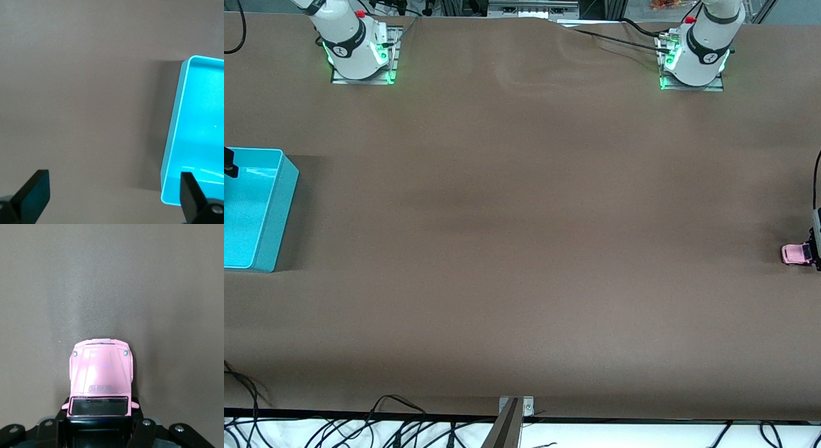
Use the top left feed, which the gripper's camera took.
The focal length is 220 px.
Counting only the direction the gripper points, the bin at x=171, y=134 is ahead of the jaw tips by 28.2 centimeters.
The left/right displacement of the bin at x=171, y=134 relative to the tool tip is 9.5 centimeters to the right.
